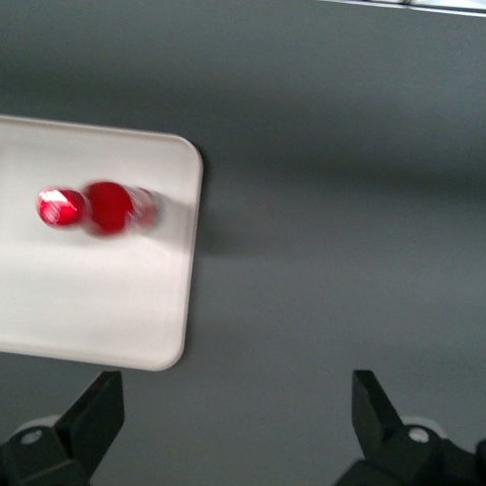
How far would my fingertips travel in a straight line to get to the tray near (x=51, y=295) in cm? Number only.
Answer: 37
